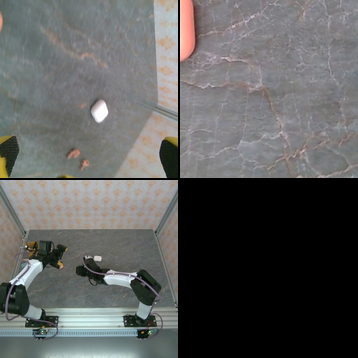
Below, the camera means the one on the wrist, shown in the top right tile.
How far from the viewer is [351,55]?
0.193 meters

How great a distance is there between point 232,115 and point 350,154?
0.268ft

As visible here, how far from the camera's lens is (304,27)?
21.3cm

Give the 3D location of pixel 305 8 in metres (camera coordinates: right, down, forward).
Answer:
(0.024, -0.053, 0.217)

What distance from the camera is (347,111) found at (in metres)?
0.185

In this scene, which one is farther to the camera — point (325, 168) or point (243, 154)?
point (243, 154)

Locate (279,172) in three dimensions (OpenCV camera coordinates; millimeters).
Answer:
(6, 49, 194)

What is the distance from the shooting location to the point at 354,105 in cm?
18.4

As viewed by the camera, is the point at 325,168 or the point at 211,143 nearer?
the point at 325,168

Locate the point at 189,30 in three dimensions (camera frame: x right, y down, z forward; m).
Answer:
(-0.060, -0.045, 0.247)

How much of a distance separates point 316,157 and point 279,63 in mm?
65

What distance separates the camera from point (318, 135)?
18.9cm

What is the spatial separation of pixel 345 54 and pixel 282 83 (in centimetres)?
4.2

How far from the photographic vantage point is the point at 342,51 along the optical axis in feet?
0.644

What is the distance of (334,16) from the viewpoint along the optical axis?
0.205 m

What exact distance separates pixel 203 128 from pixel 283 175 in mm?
69

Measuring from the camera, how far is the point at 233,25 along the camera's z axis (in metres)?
0.242

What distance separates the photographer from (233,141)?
214 mm

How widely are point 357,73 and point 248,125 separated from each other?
0.074 meters

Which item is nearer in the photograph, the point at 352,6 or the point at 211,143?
the point at 352,6
